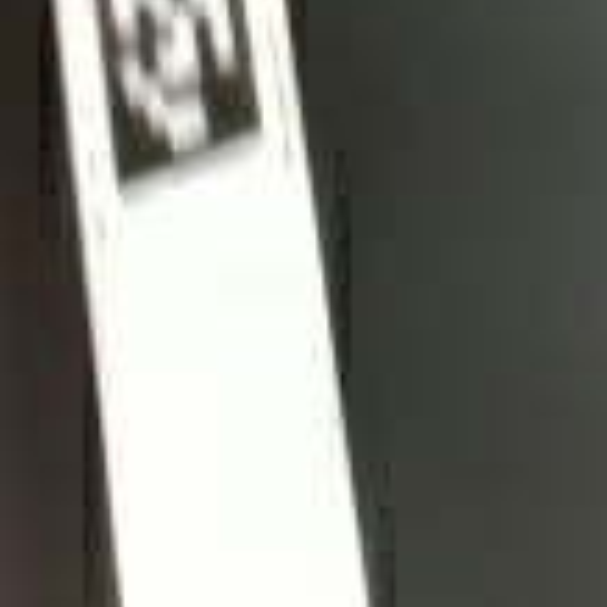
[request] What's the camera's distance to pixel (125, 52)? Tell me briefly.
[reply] The z-distance from the camera to pixel (125, 52) is 12.5 cm.
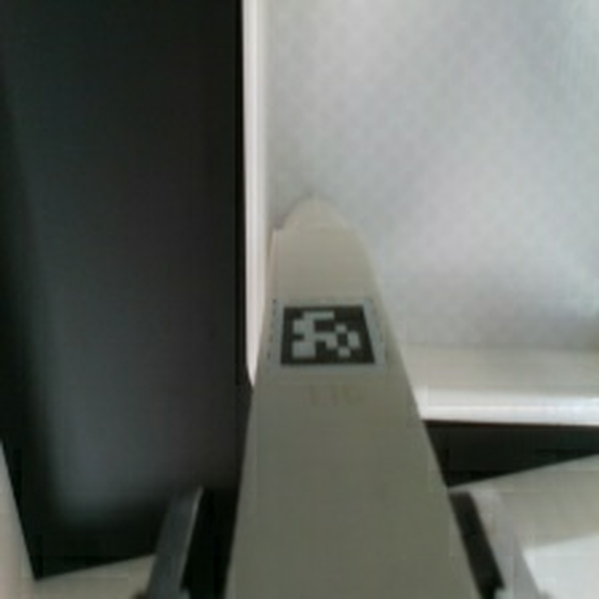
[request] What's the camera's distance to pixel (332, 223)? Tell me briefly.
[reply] The z-distance from the camera to pixel (332, 223) is 17.1 cm.
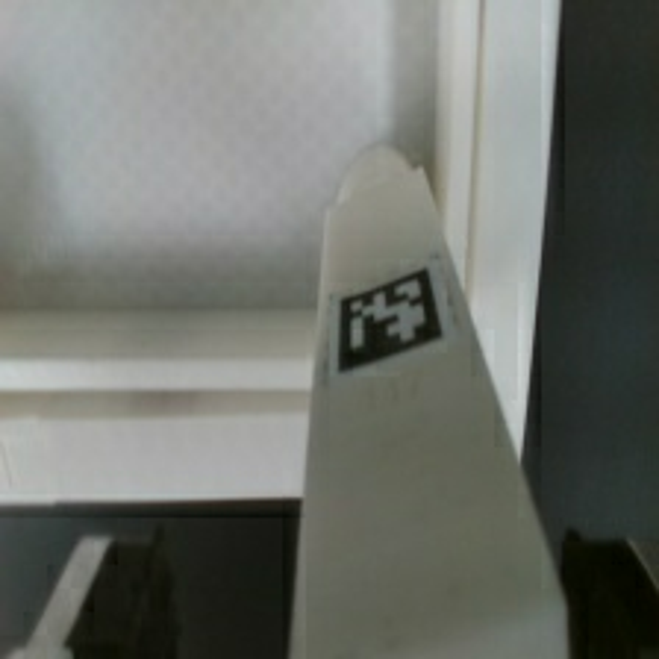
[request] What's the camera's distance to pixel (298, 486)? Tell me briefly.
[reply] The z-distance from the camera to pixel (298, 486) is 16.8 cm.
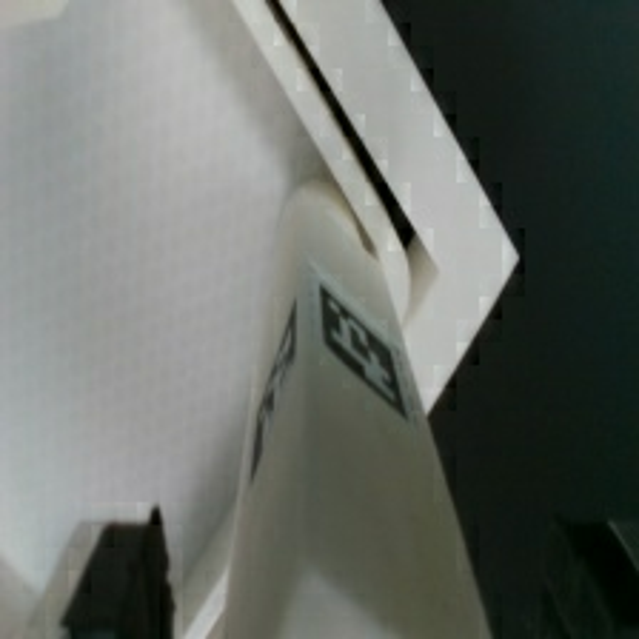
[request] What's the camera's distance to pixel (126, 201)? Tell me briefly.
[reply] The z-distance from the camera to pixel (126, 201) is 16.8 cm.
